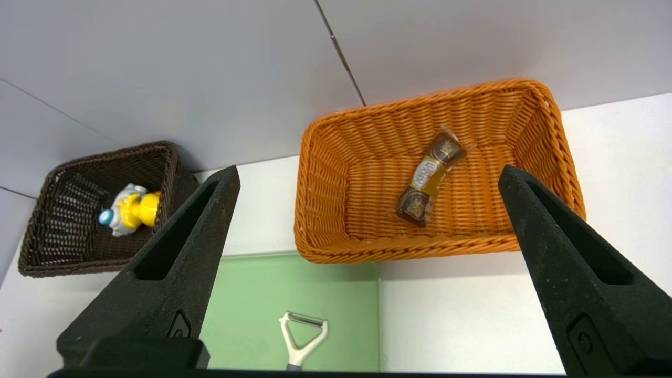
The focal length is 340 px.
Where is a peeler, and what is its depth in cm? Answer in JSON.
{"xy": [297, 353], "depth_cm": 42.0}
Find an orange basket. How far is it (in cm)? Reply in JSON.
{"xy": [365, 143], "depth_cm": 47.5}
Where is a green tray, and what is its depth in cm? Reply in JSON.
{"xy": [266, 285], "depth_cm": 48.3}
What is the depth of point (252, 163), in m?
0.59
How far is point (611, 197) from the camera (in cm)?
38.5
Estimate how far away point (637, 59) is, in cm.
36.5
